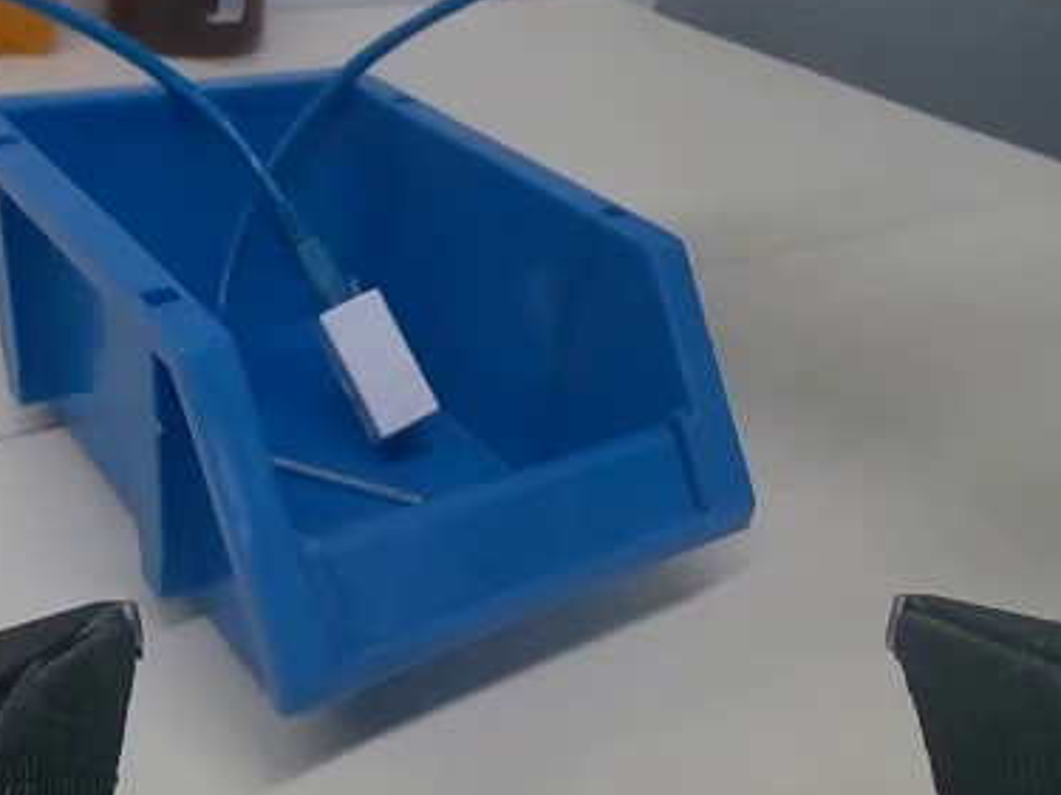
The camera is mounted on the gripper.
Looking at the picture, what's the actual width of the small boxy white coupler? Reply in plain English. Around 2 centimetres, I'd say.
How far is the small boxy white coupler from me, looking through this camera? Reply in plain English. The depth is 28 centimetres.
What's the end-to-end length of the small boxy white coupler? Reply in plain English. Estimated 3 centimetres.
